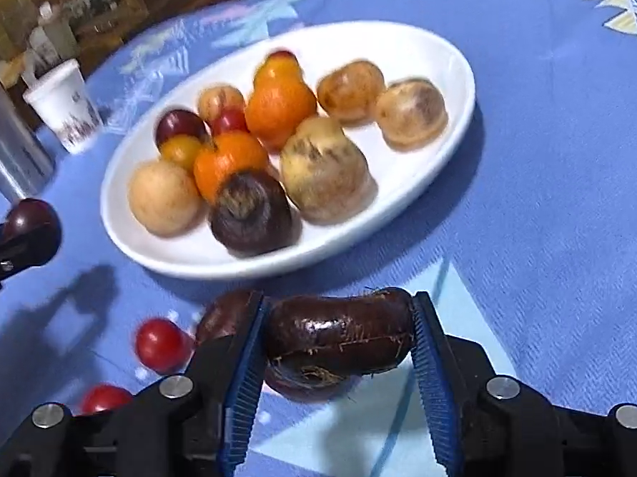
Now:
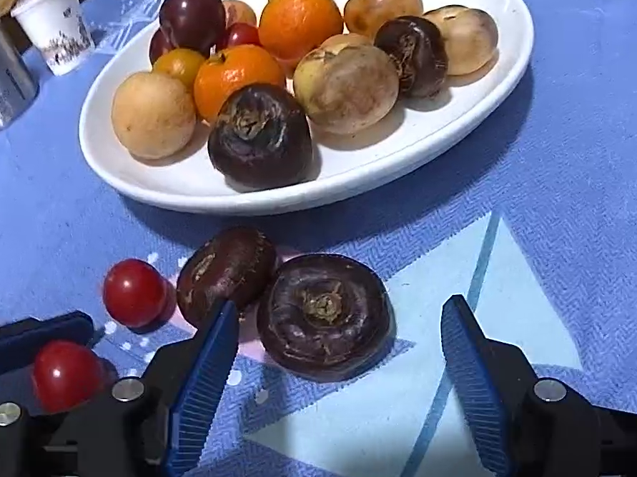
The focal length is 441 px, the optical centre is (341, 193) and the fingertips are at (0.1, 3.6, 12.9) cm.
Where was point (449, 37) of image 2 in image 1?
[403, 112]
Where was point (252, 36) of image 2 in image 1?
[240, 121]
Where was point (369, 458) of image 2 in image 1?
[347, 459]
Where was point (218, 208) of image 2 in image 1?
[221, 275]
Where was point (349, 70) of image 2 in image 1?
[319, 158]
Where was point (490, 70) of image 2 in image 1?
[441, 132]
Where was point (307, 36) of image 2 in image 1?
[285, 122]
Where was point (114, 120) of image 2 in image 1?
[131, 203]
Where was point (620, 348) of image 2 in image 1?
[553, 362]
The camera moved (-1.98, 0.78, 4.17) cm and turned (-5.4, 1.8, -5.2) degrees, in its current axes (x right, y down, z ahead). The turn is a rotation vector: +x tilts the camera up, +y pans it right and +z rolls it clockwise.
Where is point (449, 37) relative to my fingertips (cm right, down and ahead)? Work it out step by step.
Match in image 1: (403, 112)
Lens distortion: too large to triangulate
Depth ≈ 19.3 cm
Right of the camera ≈ 5.0 cm
Down from the camera ≈ -7.3 cm
From the fingertips = (right, down, depth) - fingertips = (5.0, -7.3, 19.3) - (0.1, 3.6, 12.9) = (4.9, -10.9, 6.4) cm
If I closed now, would that point be between the fingertips? no
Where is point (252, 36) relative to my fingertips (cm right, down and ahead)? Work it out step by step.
Match in image 1: (240, 121)
Lens distortion: too large to triangulate
Depth ≈ 24.4 cm
Right of the camera ≈ -5.2 cm
Down from the camera ≈ -9.3 cm
From the fingertips = (right, down, depth) - fingertips = (-5.2, -9.3, 24.4) - (0.1, 3.6, 12.9) = (-5.3, -12.9, 11.5) cm
If I closed now, would that point be between the fingertips? no
